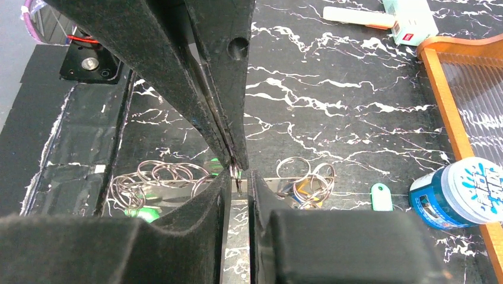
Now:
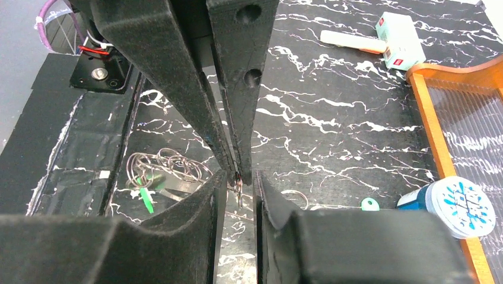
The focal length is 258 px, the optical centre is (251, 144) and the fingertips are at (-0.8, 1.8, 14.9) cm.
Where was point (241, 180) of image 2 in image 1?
[237, 165]
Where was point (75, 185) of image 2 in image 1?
[69, 181]
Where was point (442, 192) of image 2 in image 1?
[460, 175]
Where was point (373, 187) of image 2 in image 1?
[384, 171]
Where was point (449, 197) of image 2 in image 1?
[468, 180]
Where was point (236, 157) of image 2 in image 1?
[228, 141]
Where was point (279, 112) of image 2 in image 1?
[280, 96]
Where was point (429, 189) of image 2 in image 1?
[445, 172]
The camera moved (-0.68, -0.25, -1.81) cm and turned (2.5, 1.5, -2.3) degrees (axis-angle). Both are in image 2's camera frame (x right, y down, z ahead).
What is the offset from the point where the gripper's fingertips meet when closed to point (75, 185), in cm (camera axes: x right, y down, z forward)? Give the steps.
In image 1: (69, 181)
Lens distortion: small
Without the rotation = (69, 181) rotated by (-2.5, -1.5, 2.3) degrees = (56, 186)
Shift in x = 56 - 75 = -19 px
Pixels from centre = 56 - 251 = -195 px
Depth = (focal length * move right - pixels from centre * move ahead) / shift = (258 * (-0.68) - (-195) * (-1.81)) / (-19) = (-175.44 - 352.95) / (-19) = -528.39 / (-19) = 27.8 cm
Right of the camera ≈ -19.3 cm
Down from the camera ≈ 4.5 cm
From the fingertips = (right, down, depth) - fingertips = (-19.3, 4.5, 27.8) - (-0.8, 1.8, 14.9) = (-18.5, 2.7, 12.9) cm
If I closed now, would that point be between the fingertips? no
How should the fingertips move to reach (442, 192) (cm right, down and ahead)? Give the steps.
In image 1: (460, 175)
Lens distortion: small
Without the rotation = (460, 175) rotated by (-2.5, -1.5, 2.3) degrees = (449, 194)
Shift in x = 449 - 442 = 7 px, too small to triangulate
Estimated depth ≈ 27.1 cm
Right of the camera ≈ 20.3 cm
Down from the camera ≈ 5.1 cm
From the fingertips = (right, down, depth) - fingertips = (20.3, 5.1, 27.1) - (-0.8, 1.8, 14.9) = (21.1, 3.3, 12.2) cm
If I closed now, would that point be between the fingertips? no
